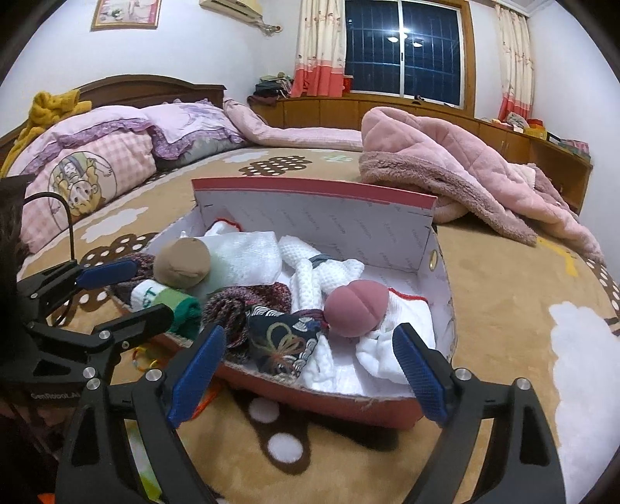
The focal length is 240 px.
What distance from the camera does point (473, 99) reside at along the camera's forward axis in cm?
161.7

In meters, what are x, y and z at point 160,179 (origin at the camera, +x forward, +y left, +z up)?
(0.734, 0.564, 0.307)

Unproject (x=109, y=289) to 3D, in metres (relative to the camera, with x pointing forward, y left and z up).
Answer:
(0.163, 0.187, -0.026)

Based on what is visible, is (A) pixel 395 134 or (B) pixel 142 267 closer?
(B) pixel 142 267

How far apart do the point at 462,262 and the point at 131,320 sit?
1.083ft

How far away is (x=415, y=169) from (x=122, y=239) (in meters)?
0.54

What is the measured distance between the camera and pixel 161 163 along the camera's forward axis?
76.2 cm

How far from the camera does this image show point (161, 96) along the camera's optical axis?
1.13 meters

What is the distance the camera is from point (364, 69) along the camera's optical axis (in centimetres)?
202.5

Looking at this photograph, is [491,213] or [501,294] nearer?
[501,294]

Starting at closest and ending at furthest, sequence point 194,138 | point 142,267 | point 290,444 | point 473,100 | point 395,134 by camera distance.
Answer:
point 290,444 < point 142,267 < point 395,134 < point 194,138 < point 473,100

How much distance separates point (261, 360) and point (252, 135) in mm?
1184

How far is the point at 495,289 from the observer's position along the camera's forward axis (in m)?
0.21

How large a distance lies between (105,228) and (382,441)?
0.64 metres

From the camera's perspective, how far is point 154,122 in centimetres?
67.4

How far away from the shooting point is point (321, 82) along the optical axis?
1899mm

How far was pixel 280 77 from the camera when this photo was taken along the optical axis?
2.10 metres

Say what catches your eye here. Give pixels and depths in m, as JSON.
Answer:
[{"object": "sock-filled box", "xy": [322, 397], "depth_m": 0.103}]
